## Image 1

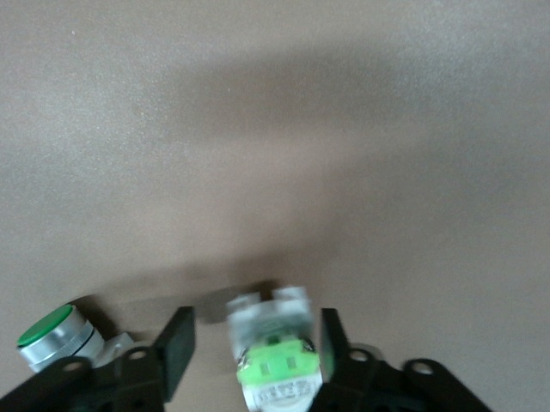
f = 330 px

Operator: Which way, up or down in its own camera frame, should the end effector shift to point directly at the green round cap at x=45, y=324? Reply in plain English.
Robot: Needs to go up.
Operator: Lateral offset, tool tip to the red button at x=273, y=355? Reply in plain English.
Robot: Just about 0.9 cm to the right.
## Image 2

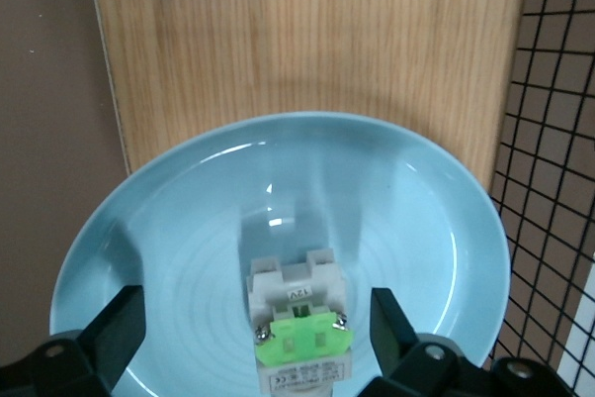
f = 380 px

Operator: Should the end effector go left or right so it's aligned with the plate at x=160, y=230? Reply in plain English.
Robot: Confirmed: left.
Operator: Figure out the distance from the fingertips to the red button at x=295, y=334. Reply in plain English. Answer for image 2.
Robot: 3.0 cm away.
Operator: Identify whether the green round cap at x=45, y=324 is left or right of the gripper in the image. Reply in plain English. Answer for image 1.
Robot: My answer: left.
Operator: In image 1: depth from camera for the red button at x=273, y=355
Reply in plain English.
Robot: Looks like 14.8 cm.
